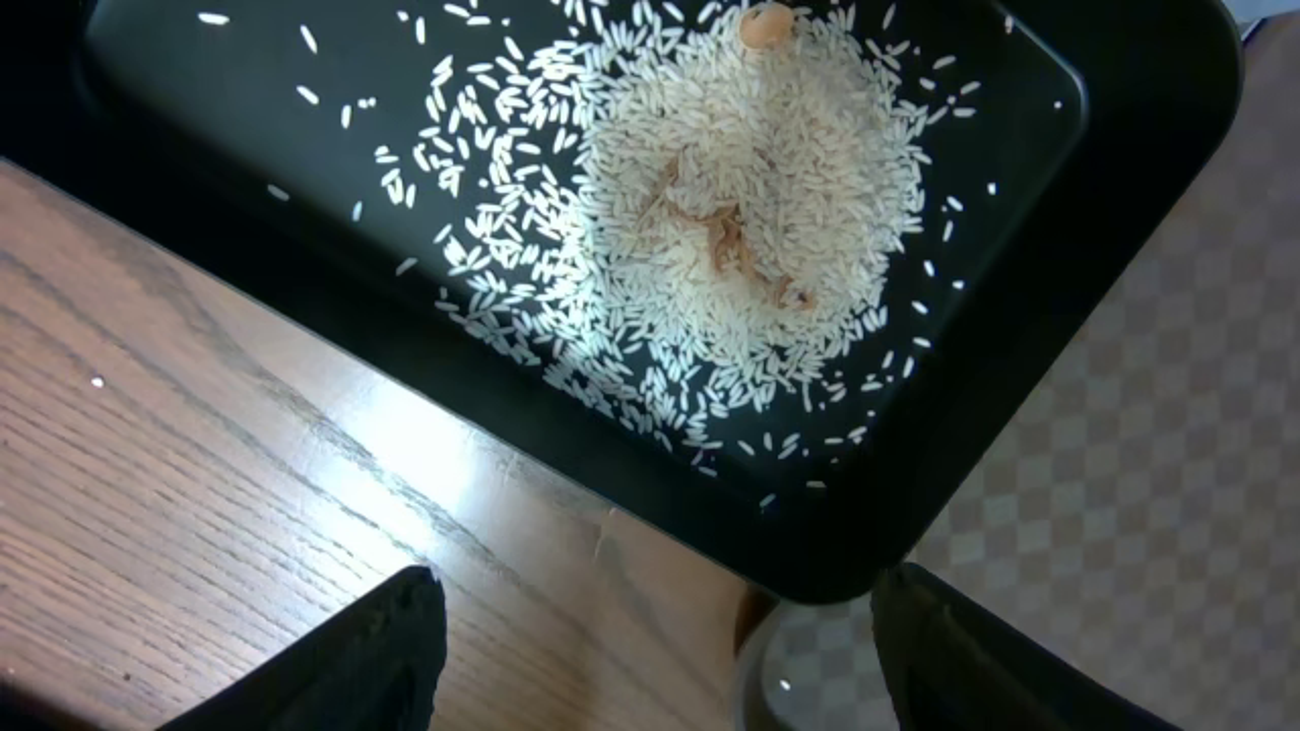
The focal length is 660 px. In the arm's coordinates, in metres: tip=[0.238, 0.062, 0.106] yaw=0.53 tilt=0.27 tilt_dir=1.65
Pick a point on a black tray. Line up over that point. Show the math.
Black tray: at (1152, 51)
Where the gripper would land: (608, 396)
Error right in the picture ≈ 0.146 m
Error up in the picture ≈ 0.100 m
Picture right, in the arm's axes = (cos(yaw), sin(yaw)) = (cos(0.53), sin(0.53)) = (0.863, 0.506)
Picture up, in the arm's axes = (-sin(yaw), cos(yaw)) = (-0.506, 0.863)
Move = error right × picture right + error up × picture up = 0.146 × (0.863, 0.506) + 0.100 × (-0.506, 0.863) = (0.075, 0.160) m
Goal = tip + move = (0.238, 0.062) + (0.075, 0.160) = (0.313, 0.222) m
Length of the move = √(0.075² + 0.160²) = 0.177 m
Lined up before the move (within 0.02 m)? 0.177 ≥ 0.02, so no
